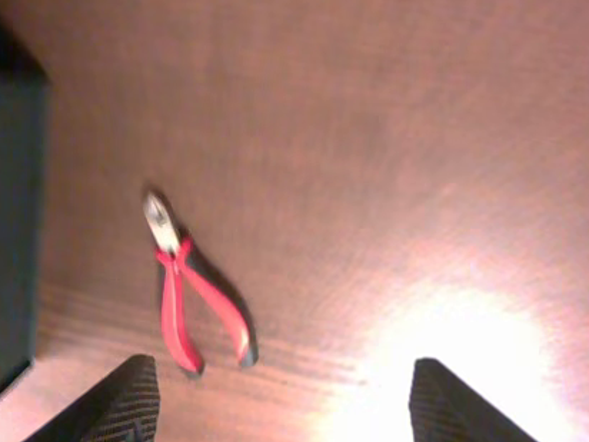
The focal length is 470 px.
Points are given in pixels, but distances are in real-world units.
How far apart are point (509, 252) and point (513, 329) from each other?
47 mm

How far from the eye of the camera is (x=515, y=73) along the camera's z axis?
218 millimetres

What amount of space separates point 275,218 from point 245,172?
2.9cm

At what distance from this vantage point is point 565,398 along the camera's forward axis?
271 millimetres

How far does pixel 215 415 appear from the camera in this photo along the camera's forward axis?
11.61 inches

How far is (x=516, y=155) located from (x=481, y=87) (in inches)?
1.50

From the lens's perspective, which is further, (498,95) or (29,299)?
(29,299)

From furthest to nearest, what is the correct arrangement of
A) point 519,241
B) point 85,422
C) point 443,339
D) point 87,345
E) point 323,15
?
point 87,345, point 443,339, point 519,241, point 323,15, point 85,422

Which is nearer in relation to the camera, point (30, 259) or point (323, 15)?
point (323, 15)

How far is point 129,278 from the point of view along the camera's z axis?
0.268 meters

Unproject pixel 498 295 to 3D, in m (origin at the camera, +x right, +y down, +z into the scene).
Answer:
(0.110, 0.040, 0.254)

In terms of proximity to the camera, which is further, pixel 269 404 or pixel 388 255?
pixel 269 404

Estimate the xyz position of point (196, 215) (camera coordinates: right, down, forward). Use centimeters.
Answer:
(-5.4, -0.3, 25.3)

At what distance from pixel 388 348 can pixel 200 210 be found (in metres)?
0.132

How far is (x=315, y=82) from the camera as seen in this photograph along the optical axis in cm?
22.6

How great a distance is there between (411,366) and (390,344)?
1.9cm

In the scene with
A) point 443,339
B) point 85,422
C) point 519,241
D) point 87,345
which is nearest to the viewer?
point 85,422

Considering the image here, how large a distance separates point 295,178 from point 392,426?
0.166 m

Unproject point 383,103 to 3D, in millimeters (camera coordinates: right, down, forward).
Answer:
(44, -57, 227)

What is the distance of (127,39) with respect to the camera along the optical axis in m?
0.226

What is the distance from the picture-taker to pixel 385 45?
0.219 metres

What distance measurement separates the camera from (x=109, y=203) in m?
0.255

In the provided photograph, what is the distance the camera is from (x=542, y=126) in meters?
0.225
